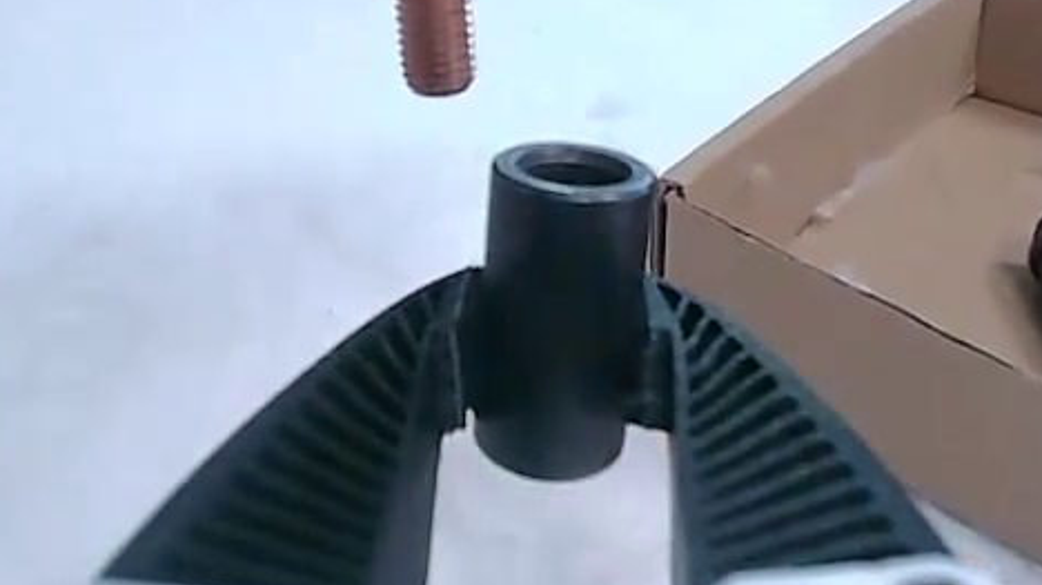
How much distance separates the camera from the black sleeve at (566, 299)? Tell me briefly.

11.6 centimeters or so.

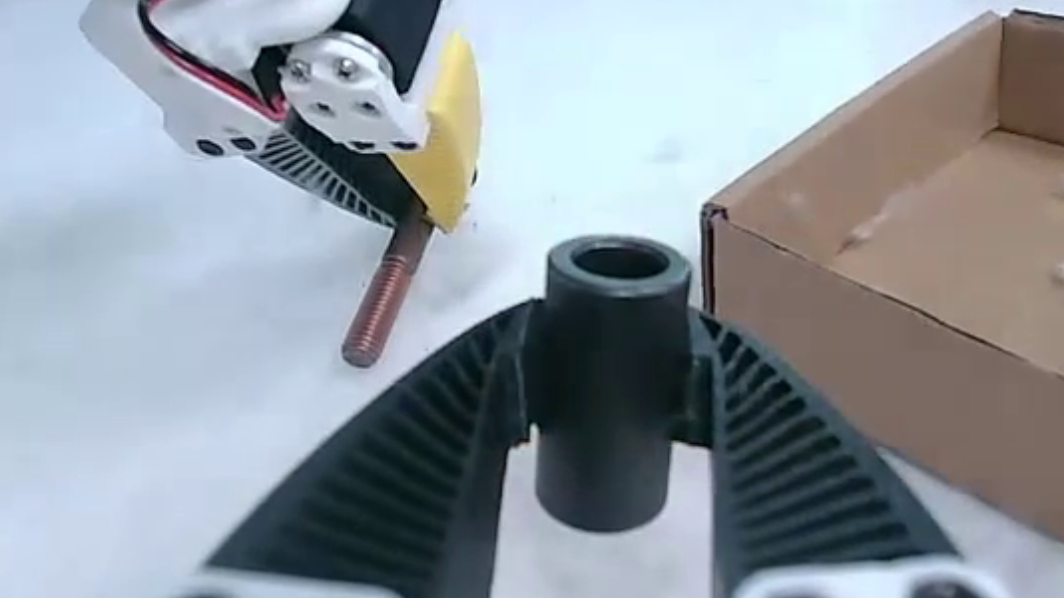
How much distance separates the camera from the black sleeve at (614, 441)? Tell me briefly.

12.0 centimeters or so.

